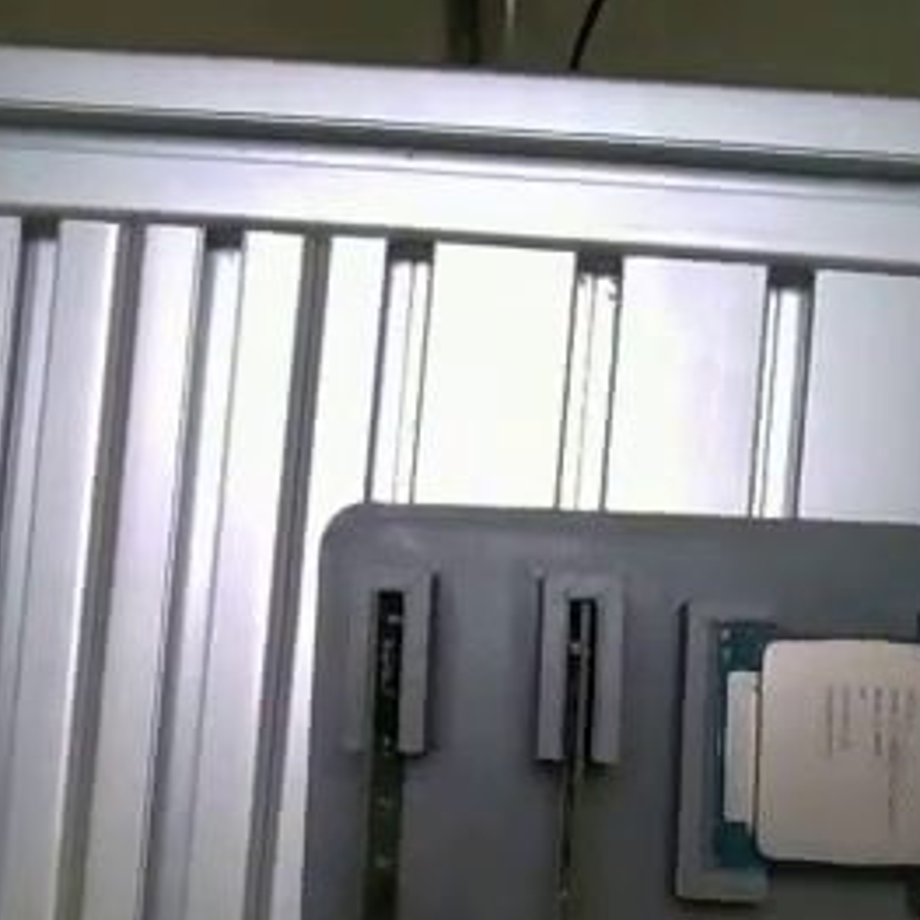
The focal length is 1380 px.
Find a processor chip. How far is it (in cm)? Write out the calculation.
Position in the image: (862, 781)
Edges: (864, 641), (864, 865)
Size in pixels = 865 - 641 = 224 px
Actual size ≈ 4.2 cm
Depth = focal length · actual size / size in pixels = 1380 · 4.2 / 224 = 25.9 cm
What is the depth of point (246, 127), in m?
0.29
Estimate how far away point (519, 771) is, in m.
0.27
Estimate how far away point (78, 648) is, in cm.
29.0
